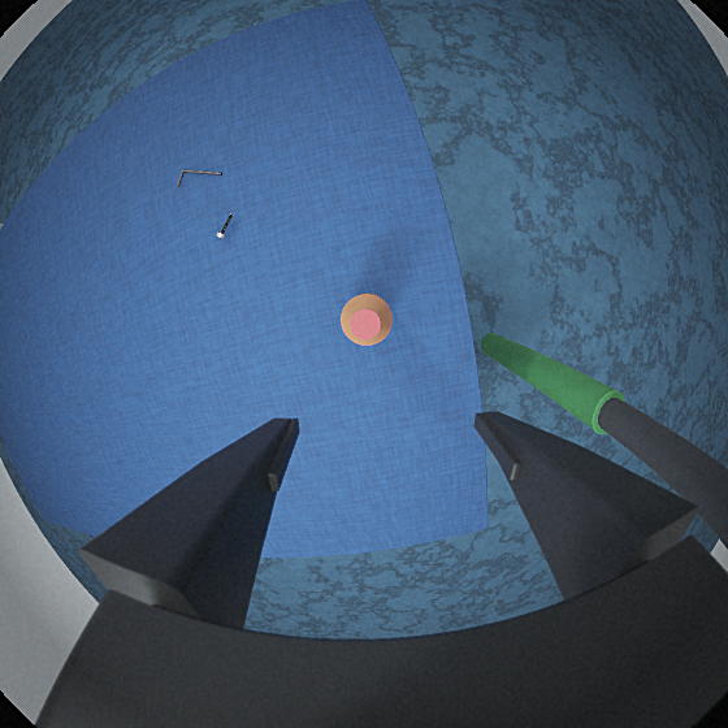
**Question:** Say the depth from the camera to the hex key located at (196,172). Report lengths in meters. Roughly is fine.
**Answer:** 0.38 m

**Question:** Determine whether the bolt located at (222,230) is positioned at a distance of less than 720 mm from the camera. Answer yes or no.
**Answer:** Yes

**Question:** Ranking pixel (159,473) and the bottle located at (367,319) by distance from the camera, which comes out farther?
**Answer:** Pixel (159,473)

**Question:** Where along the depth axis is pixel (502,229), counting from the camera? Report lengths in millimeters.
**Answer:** 986 mm

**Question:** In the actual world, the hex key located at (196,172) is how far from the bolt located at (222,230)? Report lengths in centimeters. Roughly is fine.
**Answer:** 13 cm

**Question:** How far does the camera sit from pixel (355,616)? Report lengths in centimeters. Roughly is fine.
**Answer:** 158 cm

